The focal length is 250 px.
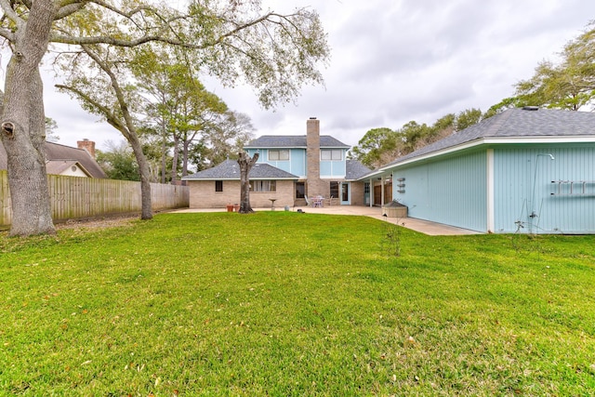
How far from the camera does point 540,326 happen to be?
221cm

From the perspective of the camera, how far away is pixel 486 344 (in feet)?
6.50

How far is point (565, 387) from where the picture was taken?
155 cm

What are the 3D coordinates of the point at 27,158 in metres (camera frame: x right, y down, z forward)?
(-6.39, -0.95, 5.80)

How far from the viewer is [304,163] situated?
2216 cm

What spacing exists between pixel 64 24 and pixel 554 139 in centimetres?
1601

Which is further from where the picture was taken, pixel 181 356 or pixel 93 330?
pixel 93 330

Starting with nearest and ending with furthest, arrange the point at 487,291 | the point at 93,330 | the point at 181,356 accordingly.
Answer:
the point at 181,356, the point at 93,330, the point at 487,291

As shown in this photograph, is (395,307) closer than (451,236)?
Yes

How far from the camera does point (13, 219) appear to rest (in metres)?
5.68

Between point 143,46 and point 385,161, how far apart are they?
28478 millimetres

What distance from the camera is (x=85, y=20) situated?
866 cm

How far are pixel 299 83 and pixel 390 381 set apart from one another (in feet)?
29.8

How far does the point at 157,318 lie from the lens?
7.82 ft

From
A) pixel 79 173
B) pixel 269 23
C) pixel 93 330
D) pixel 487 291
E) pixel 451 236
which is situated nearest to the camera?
pixel 93 330

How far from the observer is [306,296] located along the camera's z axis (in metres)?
2.89

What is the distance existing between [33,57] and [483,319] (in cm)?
992

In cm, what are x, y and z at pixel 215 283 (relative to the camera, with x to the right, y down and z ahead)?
(-111, 114, 330)

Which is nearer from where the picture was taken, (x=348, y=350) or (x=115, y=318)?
(x=348, y=350)

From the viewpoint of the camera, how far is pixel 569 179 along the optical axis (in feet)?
22.4

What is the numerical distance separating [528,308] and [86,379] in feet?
12.8

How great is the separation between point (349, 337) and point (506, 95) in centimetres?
2641

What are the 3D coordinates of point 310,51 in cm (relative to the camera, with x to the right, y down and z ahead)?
(46, -498, 833)
